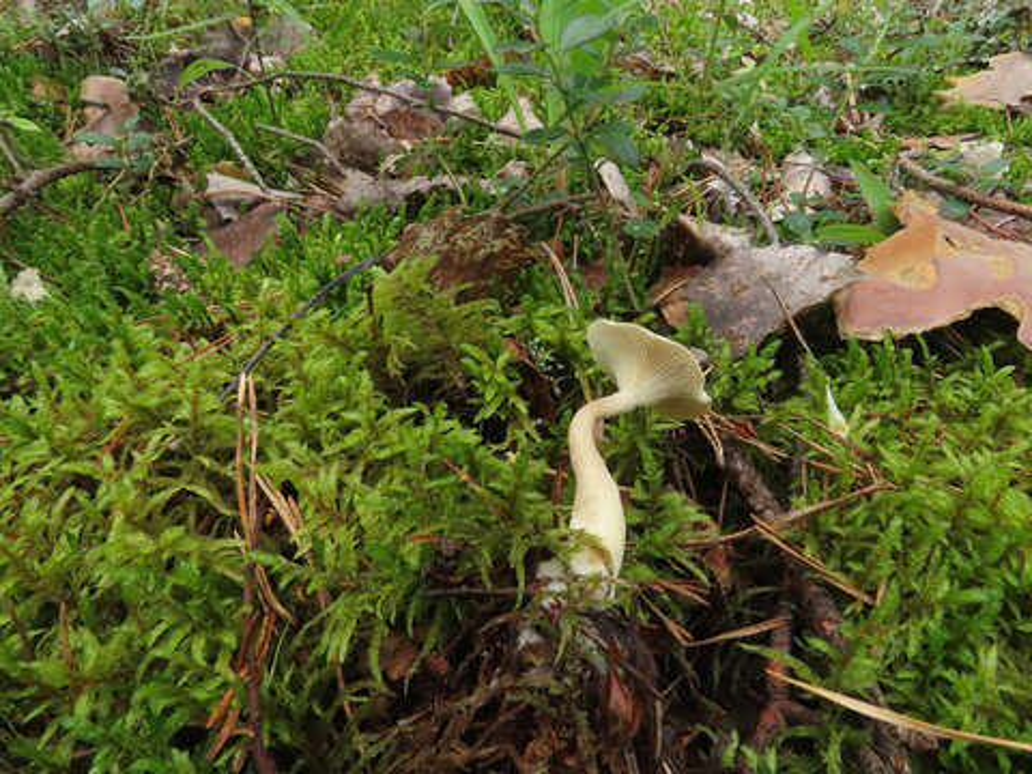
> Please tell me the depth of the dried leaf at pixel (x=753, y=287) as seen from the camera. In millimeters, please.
243 millimeters
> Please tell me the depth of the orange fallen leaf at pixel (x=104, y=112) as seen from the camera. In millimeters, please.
390 millimeters
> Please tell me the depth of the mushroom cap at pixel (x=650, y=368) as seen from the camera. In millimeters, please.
188 millimeters
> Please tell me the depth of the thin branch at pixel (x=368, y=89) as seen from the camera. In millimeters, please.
315 millimeters
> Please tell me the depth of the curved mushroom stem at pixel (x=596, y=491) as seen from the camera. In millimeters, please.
180 millimeters
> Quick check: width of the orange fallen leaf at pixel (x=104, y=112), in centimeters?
2.8 centimeters
